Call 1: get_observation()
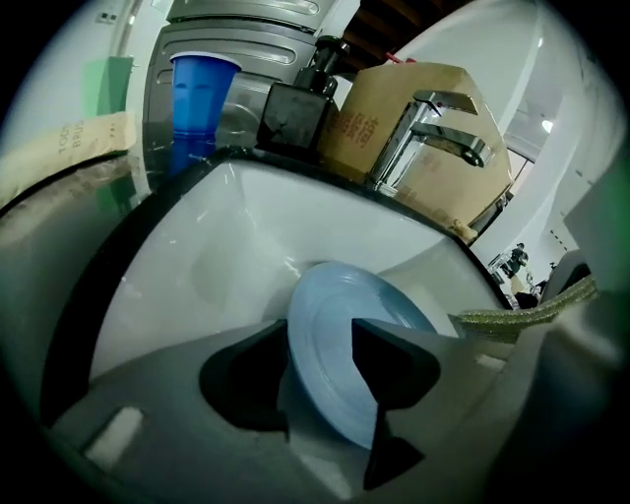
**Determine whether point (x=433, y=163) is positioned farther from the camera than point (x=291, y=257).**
yep

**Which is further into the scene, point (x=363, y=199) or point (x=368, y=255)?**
point (x=368, y=255)

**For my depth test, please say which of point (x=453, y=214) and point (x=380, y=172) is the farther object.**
point (x=453, y=214)

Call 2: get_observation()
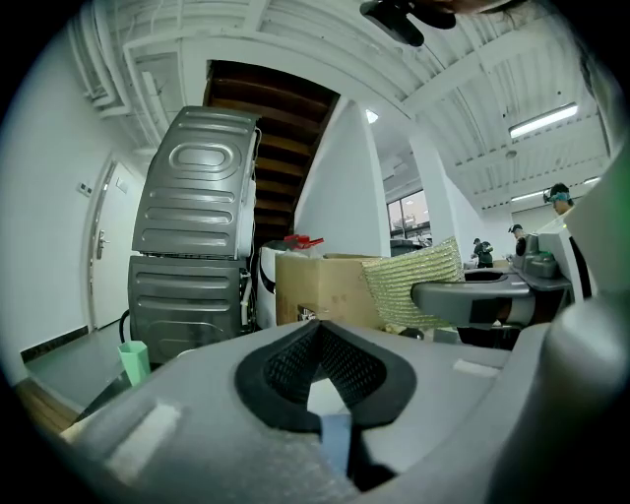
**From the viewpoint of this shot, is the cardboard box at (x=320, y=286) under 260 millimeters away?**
nope

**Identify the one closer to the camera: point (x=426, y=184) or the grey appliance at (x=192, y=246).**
grey appliance at (x=192, y=246)

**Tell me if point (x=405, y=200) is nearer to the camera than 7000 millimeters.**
yep

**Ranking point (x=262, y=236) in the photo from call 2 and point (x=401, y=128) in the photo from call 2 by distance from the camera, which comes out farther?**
point (x=262, y=236) in the photo from call 2

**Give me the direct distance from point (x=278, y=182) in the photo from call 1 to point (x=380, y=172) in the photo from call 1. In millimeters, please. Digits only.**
162

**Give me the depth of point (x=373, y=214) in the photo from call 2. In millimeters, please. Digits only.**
956

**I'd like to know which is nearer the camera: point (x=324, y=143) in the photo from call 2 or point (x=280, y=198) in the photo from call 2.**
point (x=324, y=143) in the photo from call 2

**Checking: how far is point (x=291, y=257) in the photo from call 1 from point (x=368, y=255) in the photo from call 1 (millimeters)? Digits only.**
127

